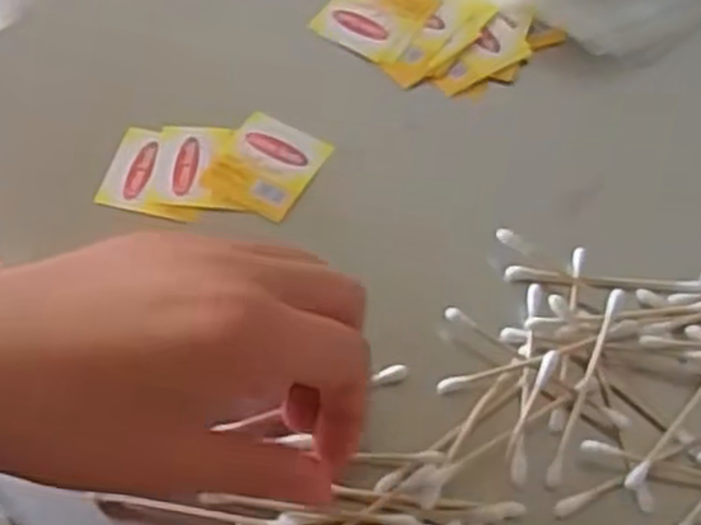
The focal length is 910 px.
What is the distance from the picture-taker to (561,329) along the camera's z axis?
0.322 meters

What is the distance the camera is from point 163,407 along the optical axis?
239 mm

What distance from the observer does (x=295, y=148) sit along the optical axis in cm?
37.2

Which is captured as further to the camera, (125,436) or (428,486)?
(428,486)

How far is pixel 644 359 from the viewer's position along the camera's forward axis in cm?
33.1

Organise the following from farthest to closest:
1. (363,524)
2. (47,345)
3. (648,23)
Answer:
(648,23) → (363,524) → (47,345)

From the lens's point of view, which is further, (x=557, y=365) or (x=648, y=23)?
(x=648, y=23)

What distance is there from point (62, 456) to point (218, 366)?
0.047 m

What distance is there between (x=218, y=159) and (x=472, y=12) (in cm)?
13.3

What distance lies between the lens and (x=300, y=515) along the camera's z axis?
294 millimetres

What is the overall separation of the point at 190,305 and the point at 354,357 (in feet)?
0.189

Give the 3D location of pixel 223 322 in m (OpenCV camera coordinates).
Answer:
(-0.033, 0.016, 0.238)

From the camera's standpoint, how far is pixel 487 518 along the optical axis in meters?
0.290

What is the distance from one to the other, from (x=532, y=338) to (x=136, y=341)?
0.151 metres

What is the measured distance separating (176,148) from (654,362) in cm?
20.5

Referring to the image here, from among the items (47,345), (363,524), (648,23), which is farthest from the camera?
(648,23)

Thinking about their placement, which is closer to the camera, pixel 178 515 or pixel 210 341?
pixel 210 341

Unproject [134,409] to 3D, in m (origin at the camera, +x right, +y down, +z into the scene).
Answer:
(-0.057, 0.039, 0.236)

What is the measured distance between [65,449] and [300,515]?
9.1cm

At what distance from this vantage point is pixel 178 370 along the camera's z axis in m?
0.236

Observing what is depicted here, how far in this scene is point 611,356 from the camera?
1.083 feet

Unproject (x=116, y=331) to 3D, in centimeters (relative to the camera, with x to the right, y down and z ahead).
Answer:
(-6.1, 1.8, 23.3)

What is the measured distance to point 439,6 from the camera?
40.8 cm
